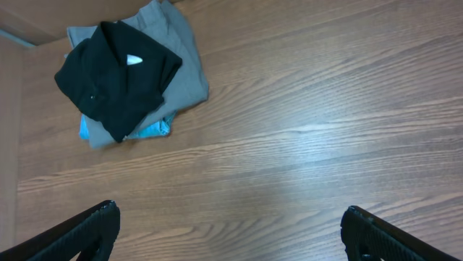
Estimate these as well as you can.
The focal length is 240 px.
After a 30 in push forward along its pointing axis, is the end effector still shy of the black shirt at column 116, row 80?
nope

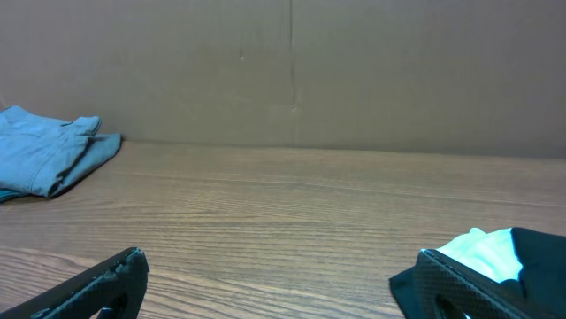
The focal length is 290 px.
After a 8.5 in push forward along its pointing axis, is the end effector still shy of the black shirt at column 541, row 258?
nope

